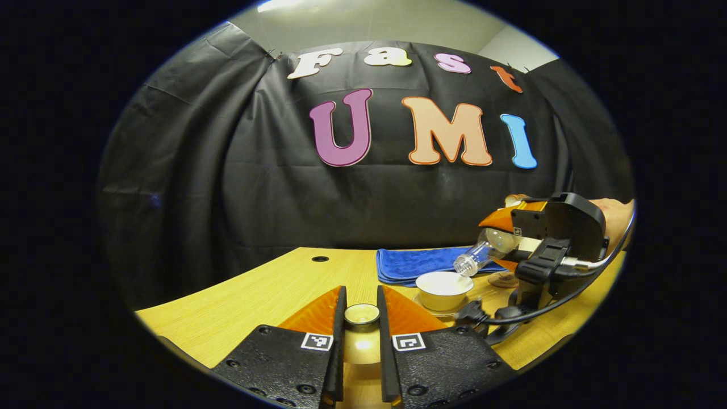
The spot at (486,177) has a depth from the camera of 22 inches.
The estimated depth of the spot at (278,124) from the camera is 25 inches.
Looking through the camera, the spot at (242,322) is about 6 inches away.
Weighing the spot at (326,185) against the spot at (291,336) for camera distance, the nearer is the spot at (291,336).
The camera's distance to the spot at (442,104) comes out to 22 inches.
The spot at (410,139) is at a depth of 22 inches.
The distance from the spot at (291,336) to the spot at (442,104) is 31 inches.
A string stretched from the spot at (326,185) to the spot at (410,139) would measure 14 inches.
